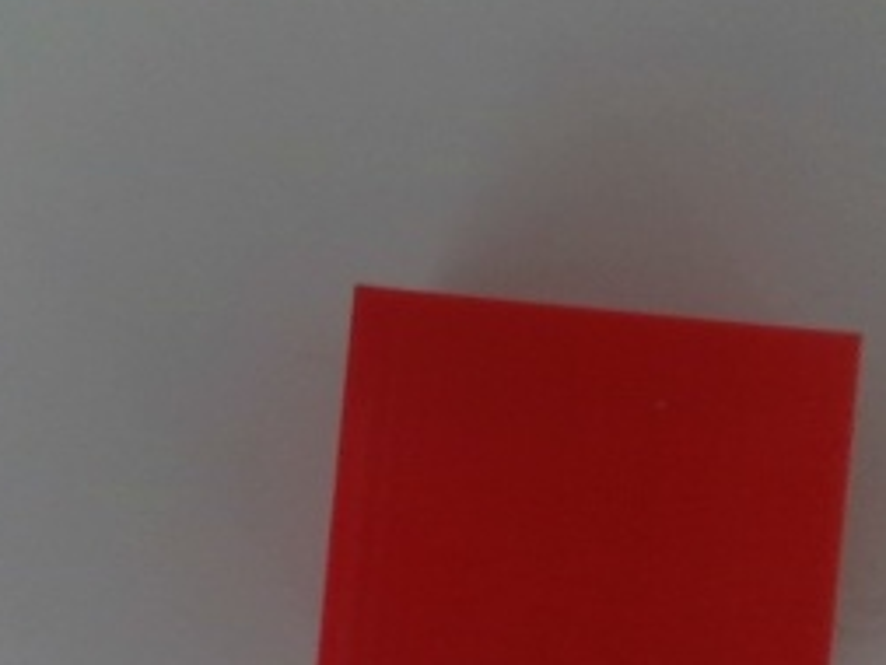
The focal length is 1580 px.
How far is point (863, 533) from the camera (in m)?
0.204
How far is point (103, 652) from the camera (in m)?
0.215
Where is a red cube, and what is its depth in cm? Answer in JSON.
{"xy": [583, 565], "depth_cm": 15.5}
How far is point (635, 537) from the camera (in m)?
0.155
